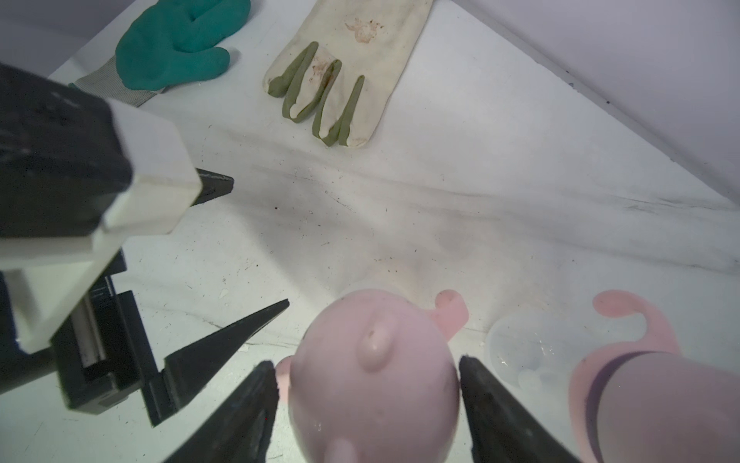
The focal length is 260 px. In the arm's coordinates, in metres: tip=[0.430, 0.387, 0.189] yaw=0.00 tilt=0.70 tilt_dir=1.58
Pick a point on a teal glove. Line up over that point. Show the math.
Teal glove: pixel (165, 50)
Spot straight below the gripper: (367, 374)
Gap right in the picture ≈ -0.236 m
Gap up in the picture ≈ 0.279 m
Picture right, in the arm's axes = (cos(yaw), sin(yaw)) = (cos(0.00), sin(0.00)) = (1.000, 0.000)
Picture up, in the arm's axes = (-sin(yaw), cos(yaw)) = (0.000, 1.000)
Move = gap right × picture right + gap up × picture up = -0.236 × (1.000, 0.000) + 0.279 × (0.000, 1.000) = (-0.236, 0.279) m
Target = tip + move = (0.430, 0.387) + (-0.236, 0.279) = (0.194, 0.666) m
Length of the move = √((-0.236)² + 0.279²) = 0.365 m
Lined up before the move (within 0.02 m)? 0.365 ≥ 0.02, so no
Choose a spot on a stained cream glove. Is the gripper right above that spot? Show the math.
Stained cream glove: pixel (335, 73)
Spot straight below the gripper: (367, 374)
Gap right in the picture ≈ -0.039 m
Gap up in the picture ≈ 0.255 m
Picture right, in the arm's axes = (cos(yaw), sin(yaw)) = (cos(0.00), sin(0.00)) = (1.000, 0.000)
Picture up, in the arm's axes = (-sin(yaw), cos(yaw)) = (0.000, 1.000)
Move = gap right × picture right + gap up × picture up = -0.039 × (1.000, 0.000) + 0.255 × (0.000, 1.000) = (-0.039, 0.255) m
Target = tip + move = (0.430, 0.387) + (-0.039, 0.255) = (0.391, 0.642) m
Length of the move = √((-0.039)² + 0.255²) = 0.258 m
Lined up (within 0.02 m)? 0.258 ≥ 0.02, so no
